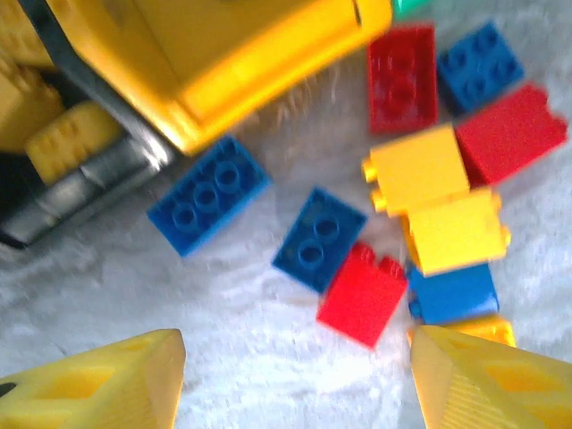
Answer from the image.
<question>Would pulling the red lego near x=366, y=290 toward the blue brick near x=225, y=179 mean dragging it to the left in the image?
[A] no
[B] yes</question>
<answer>B</answer>
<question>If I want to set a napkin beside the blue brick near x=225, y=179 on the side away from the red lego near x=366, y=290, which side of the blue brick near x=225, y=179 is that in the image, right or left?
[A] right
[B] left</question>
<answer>B</answer>
